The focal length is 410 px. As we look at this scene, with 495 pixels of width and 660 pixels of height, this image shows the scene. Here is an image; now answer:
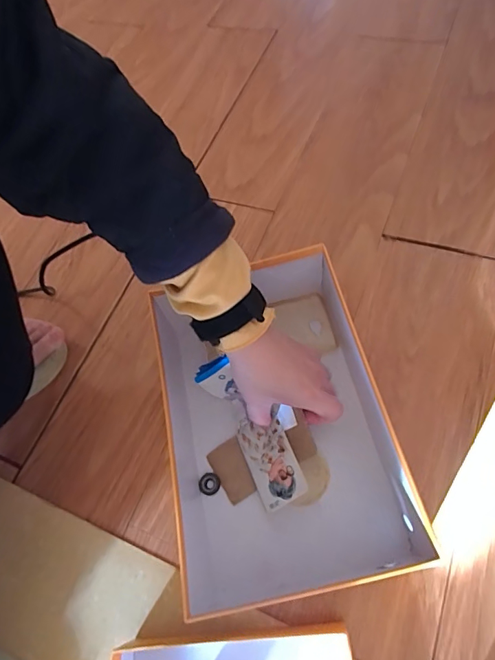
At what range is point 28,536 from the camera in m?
0.421

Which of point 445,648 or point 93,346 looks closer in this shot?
point 445,648

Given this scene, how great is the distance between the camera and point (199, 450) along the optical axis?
43.1cm

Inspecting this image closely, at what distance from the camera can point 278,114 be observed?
649 millimetres

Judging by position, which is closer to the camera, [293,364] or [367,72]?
[293,364]

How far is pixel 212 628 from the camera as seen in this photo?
1.162ft

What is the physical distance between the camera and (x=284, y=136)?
623 mm

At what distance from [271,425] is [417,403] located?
150mm

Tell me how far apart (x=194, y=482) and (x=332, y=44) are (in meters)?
0.745

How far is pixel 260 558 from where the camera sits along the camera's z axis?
0.370 m

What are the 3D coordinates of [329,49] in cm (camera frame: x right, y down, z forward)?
(14.2, -48.3, 71.2)

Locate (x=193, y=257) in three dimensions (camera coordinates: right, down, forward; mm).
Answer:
(-37, -50, 287)

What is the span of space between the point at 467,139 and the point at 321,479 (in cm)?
49.0

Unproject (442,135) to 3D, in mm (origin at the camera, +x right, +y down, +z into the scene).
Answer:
(271, -270, 574)

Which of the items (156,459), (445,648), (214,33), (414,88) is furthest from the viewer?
(214,33)

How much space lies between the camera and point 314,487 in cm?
39.3

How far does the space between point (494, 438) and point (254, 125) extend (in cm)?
53.9

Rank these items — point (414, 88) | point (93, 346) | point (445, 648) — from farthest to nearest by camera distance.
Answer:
point (414, 88) → point (93, 346) → point (445, 648)

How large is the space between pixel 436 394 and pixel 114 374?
0.360 metres

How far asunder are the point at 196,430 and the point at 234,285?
0.202 metres

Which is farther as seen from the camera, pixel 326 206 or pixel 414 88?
pixel 414 88

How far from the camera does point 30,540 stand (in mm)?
419

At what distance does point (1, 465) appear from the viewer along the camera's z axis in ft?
1.512
